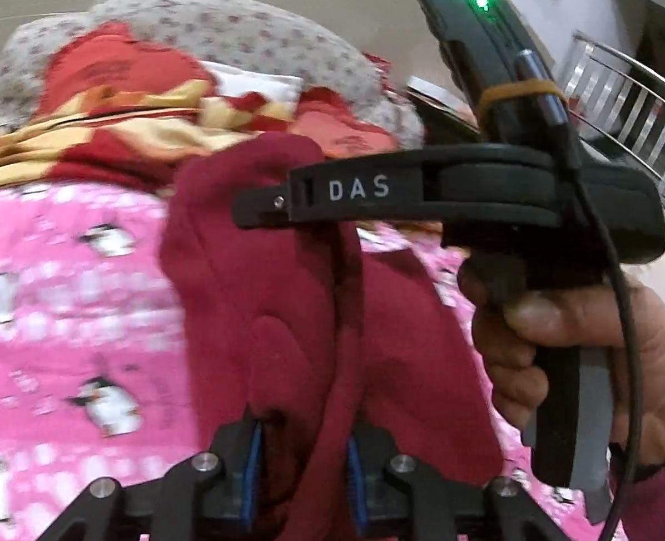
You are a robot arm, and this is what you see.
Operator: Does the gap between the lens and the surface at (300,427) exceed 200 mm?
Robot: No.
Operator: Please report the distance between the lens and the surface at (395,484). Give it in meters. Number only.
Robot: 0.069
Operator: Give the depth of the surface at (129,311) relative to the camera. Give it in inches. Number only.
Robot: 8.4
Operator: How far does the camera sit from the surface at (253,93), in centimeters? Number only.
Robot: 46.0
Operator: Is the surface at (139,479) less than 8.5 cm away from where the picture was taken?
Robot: No.
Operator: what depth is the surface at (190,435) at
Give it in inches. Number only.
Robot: 7.5
